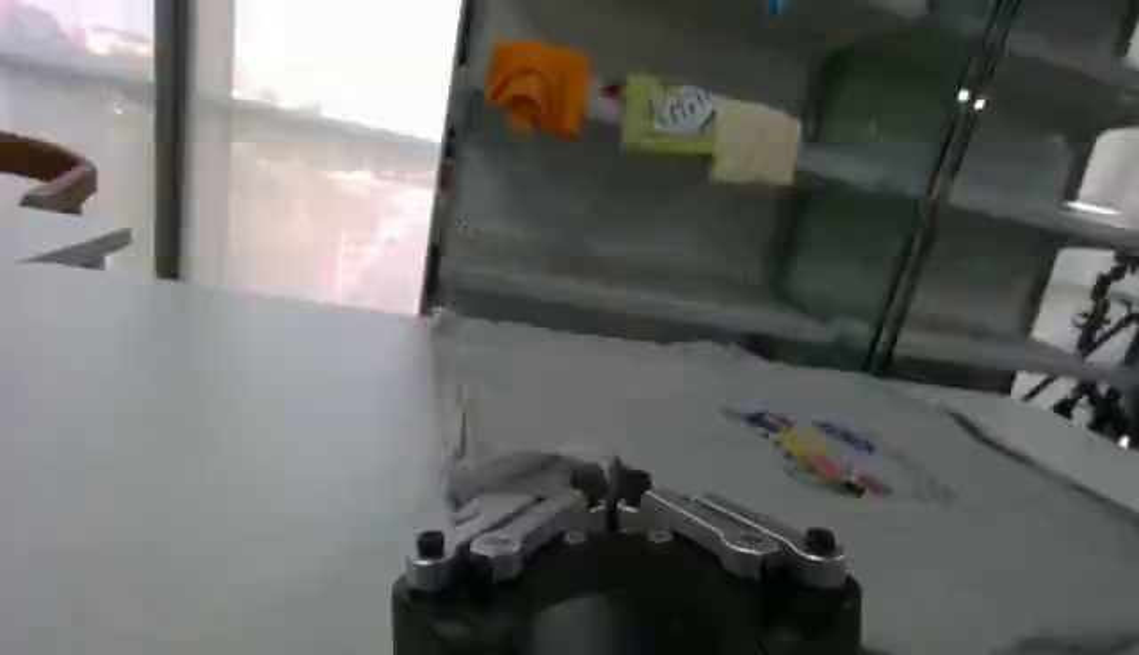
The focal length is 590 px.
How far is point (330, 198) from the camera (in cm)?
160.6
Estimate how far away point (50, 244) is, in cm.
57.3
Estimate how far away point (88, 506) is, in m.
0.256
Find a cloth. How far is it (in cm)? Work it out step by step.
Position in the image: (540, 72)
Edge pixels: (488, 80), (585, 94)
Span in the image = sqrt((585 - 488)^2 + (94 - 80)^2) = 98 px
Actual span ≈ 17.7 cm
Depth = focal length * actual span / span in the image = 590 * 17.7 / 98 = 106.6 cm
